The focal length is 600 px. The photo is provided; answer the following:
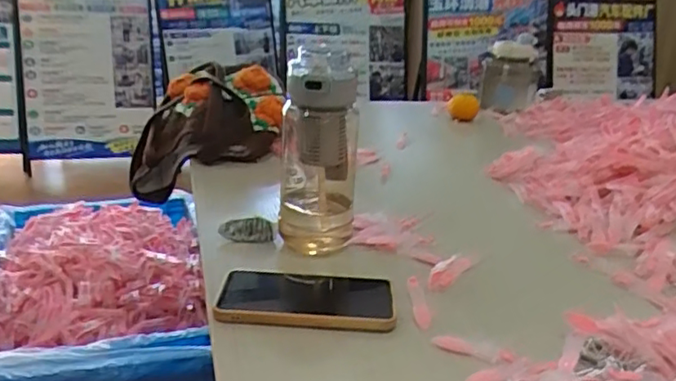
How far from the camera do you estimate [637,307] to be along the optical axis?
0.562 metres

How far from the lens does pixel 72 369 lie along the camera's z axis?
931mm

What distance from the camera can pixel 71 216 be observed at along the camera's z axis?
4.545 feet

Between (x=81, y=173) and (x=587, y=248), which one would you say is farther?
(x=81, y=173)

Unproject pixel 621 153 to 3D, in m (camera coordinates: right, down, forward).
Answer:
(0.403, -0.053, 0.857)

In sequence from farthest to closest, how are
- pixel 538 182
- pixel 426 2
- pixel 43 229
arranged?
pixel 426 2, pixel 43 229, pixel 538 182

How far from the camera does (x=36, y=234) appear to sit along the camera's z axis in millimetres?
1341

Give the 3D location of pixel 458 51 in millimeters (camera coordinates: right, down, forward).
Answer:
(517, -598, 2591)

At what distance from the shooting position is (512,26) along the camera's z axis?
2668mm

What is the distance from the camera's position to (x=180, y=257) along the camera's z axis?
1.271 meters

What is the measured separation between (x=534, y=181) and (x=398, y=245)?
0.936 feet

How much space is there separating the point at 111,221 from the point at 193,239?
19.2 centimetres

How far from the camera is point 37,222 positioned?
1.362 metres

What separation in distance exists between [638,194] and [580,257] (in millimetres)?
198

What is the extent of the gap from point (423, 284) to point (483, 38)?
2284 millimetres

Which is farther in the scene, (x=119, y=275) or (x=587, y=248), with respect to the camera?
(x=119, y=275)

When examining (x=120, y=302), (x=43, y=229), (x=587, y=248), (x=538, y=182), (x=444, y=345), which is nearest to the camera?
(x=444, y=345)

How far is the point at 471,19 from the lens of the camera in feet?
8.668

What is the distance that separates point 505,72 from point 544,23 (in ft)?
5.009

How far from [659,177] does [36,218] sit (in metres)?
1.248

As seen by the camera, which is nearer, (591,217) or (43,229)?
(591,217)

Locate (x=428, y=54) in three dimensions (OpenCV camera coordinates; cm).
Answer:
(38.1, -57.4, 254.7)

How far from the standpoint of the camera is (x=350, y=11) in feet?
9.013
